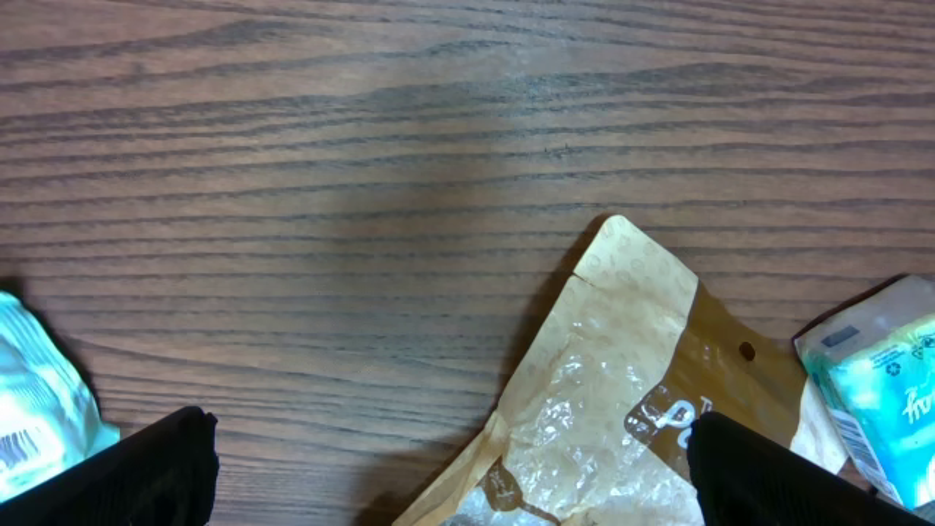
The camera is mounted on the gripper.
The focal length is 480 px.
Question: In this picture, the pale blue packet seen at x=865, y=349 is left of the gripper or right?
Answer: right

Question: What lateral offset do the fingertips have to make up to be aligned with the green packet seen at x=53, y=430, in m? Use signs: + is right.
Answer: -0.155

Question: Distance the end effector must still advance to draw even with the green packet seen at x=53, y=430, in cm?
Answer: 6.2

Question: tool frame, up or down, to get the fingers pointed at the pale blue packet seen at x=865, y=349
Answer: down

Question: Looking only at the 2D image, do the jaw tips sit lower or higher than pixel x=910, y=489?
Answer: Higher.

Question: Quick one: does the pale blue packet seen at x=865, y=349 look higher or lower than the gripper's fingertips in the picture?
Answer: Higher.

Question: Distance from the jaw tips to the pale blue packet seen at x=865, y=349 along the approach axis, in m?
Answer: 0.066

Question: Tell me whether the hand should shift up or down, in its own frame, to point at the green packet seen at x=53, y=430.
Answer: down

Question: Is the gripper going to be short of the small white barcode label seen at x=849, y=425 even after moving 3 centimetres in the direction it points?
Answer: Yep.

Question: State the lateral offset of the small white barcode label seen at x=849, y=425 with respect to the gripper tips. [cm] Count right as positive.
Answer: 14.7

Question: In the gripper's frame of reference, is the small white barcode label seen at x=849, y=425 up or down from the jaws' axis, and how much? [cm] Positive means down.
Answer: 6.1

